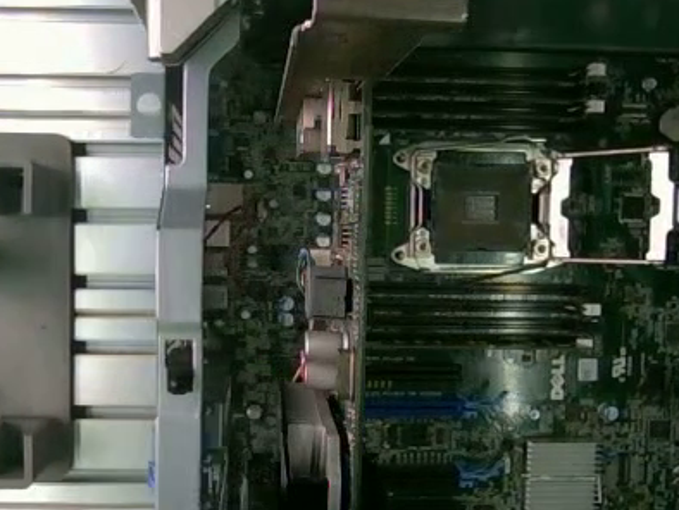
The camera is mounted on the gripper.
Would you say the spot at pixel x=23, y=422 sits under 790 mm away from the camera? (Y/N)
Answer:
Y.
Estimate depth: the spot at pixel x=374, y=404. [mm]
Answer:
396
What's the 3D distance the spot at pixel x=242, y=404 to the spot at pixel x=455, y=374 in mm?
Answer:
125
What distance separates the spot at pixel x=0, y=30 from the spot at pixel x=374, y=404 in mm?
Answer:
312
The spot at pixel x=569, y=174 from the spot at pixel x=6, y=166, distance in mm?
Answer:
311
